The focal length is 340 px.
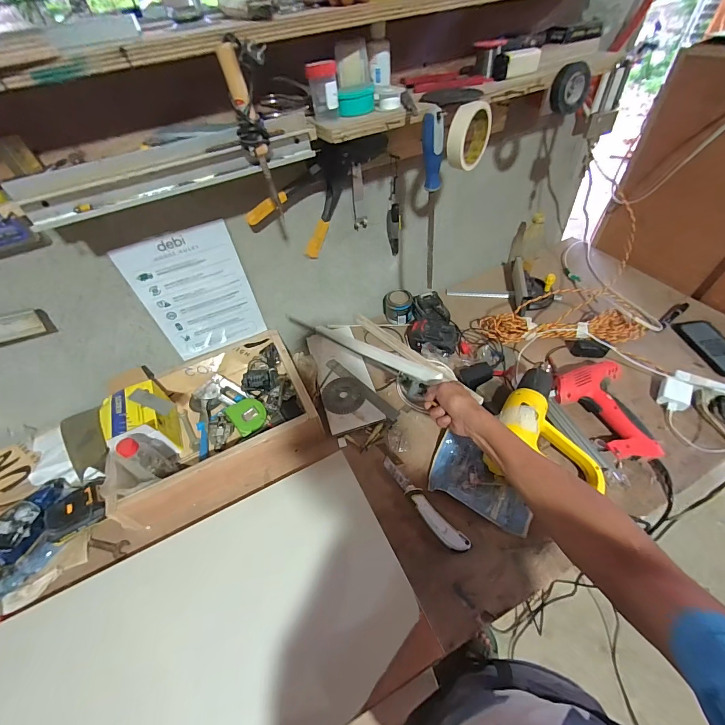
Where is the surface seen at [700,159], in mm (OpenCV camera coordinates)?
(784, -471, 781)

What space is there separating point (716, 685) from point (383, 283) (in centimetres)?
84.8

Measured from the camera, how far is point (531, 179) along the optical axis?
0.934 metres

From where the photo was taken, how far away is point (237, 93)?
425mm

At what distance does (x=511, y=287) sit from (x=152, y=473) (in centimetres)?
101.1

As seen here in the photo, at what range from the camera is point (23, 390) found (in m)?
0.696

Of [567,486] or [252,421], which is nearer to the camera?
[567,486]

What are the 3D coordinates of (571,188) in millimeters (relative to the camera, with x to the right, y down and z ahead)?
(643, -535, 1038)

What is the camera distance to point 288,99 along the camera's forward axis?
0.532 meters

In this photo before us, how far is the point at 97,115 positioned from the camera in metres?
0.495

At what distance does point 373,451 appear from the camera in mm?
711

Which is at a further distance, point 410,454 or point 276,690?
point 410,454

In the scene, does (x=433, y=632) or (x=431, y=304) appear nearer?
(x=433, y=632)

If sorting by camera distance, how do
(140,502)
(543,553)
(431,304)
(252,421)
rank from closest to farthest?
1. (543,553)
2. (140,502)
3. (252,421)
4. (431,304)

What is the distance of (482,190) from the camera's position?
2.884ft

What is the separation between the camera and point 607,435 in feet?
2.231

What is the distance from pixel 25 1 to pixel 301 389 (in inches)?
26.45

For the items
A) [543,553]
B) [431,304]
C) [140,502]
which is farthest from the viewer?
[431,304]

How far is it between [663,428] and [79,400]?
1239mm

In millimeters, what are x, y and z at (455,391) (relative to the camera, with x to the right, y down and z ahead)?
(151, 47, 546)

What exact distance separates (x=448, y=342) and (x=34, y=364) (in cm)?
89.5

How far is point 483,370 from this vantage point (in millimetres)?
774

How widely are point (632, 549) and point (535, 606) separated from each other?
3.330ft
